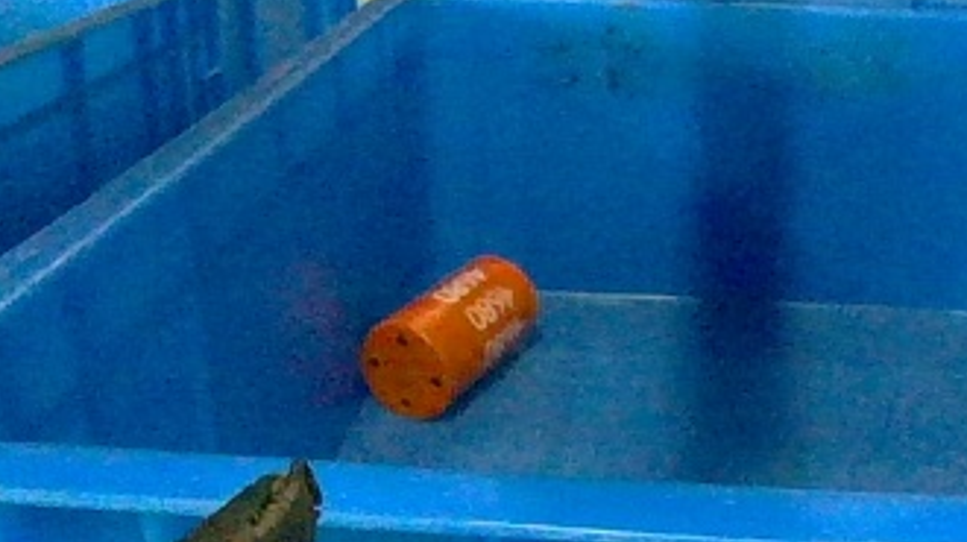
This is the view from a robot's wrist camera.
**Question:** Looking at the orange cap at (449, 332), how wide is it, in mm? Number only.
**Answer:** 46

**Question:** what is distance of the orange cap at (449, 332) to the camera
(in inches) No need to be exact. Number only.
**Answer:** 20

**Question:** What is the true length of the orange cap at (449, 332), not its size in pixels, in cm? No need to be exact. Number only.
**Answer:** 9

